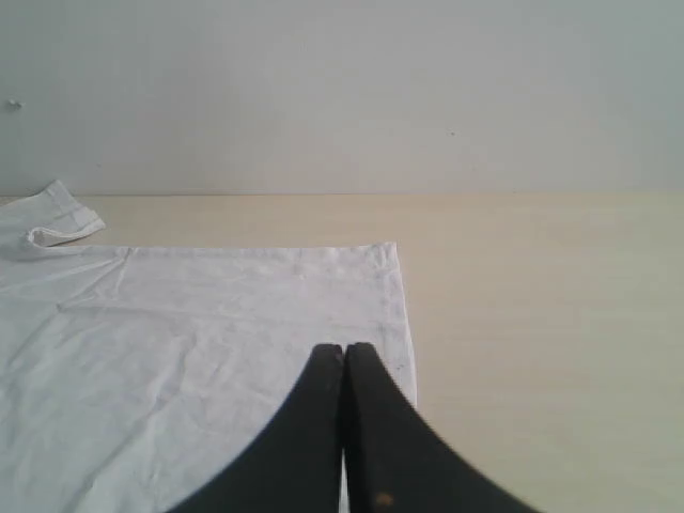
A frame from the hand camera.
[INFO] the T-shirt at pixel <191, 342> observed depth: 430 millimeters
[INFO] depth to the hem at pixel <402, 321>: 447 millimeters
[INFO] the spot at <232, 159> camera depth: 669 millimeters
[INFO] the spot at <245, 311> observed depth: 466 millimeters
